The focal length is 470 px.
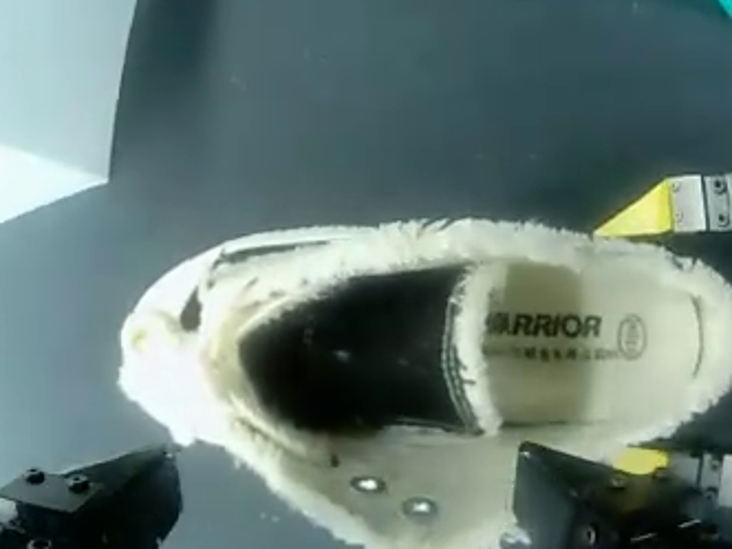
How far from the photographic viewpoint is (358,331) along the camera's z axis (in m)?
0.15

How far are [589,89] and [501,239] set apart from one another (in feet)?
0.46

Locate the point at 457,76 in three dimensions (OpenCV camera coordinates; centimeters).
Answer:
(4.6, -9.9, 21.6)

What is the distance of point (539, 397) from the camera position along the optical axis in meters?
0.17

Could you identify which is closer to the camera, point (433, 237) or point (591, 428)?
point (433, 237)

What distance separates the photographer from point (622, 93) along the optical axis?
192 millimetres

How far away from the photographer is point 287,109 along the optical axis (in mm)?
241

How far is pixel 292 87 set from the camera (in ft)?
0.79

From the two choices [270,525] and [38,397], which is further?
[38,397]

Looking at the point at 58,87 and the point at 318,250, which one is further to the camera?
the point at 58,87

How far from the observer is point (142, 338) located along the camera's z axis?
0.16 meters

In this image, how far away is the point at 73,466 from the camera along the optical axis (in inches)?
10.40

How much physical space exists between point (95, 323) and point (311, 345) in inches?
7.58

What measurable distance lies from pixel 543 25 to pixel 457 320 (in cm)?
17.6

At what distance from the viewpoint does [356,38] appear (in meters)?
0.23

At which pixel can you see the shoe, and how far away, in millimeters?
[420, 389], 138 millimeters

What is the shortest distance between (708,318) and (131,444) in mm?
308

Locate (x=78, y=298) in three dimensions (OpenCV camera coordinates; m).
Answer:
(-0.194, 0.015, 0.273)
